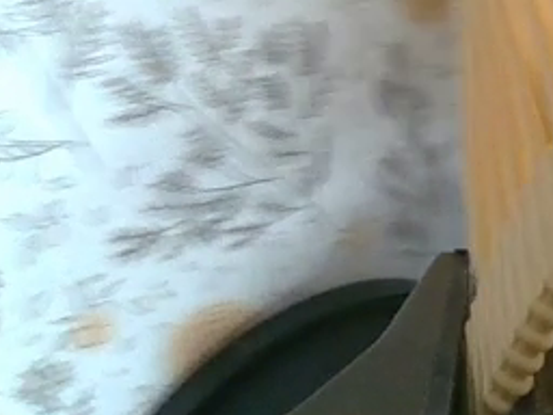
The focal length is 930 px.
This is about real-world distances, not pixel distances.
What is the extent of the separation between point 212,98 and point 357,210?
0.282ft

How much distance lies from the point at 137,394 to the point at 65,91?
119 mm

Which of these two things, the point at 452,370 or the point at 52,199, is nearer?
the point at 452,370

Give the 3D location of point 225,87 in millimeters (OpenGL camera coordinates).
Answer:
(-16, 41, -331)

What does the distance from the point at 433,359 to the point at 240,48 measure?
240mm

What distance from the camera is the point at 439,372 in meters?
0.096

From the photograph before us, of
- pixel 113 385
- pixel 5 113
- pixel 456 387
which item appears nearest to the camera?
pixel 456 387

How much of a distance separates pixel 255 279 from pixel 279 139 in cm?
5.7

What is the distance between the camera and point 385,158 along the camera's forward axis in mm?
381

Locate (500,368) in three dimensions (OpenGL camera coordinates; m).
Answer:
(0.022, -0.016, -0.092)

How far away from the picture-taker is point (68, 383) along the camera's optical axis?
1.131ft

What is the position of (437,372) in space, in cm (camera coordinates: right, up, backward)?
(1.7, -1.7, -9.6)

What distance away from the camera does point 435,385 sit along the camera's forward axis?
0.093 metres

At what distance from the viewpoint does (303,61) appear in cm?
34.2

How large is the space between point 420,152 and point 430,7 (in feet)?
0.204

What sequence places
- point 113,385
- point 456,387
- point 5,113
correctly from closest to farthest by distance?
point 456,387, point 5,113, point 113,385

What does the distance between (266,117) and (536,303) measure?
0.263m

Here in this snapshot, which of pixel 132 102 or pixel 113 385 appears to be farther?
pixel 113 385

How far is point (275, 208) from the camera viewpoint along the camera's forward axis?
36.2 cm

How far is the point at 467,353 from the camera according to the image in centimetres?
10.4

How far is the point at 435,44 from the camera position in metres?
0.372

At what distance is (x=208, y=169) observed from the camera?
0.340 metres
